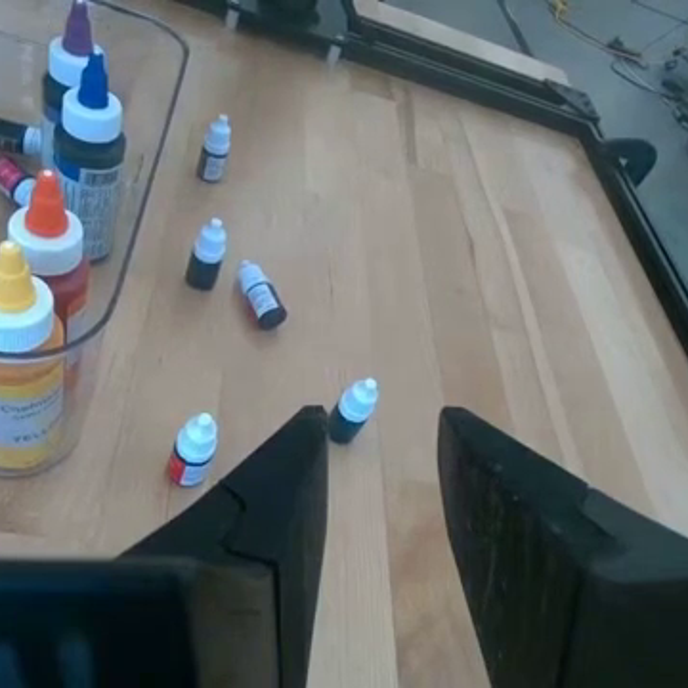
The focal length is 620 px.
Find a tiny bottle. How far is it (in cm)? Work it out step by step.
Position in the image: (211, 241)
Edge pixels: (197, 289), (218, 217)
Span in the image = sqrt((218 - 197)^2 + (289 - 217)^2) = 75 px
Real span ≈ 4.6 cm
Distance from the camera = focal length * real span / span in the image = 620 * 4.6 / 75 = 38.0 cm
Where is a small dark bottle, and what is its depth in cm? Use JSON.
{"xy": [270, 314], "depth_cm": 36.3}
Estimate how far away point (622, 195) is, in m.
0.639
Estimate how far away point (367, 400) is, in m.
0.319
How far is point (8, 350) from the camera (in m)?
0.207
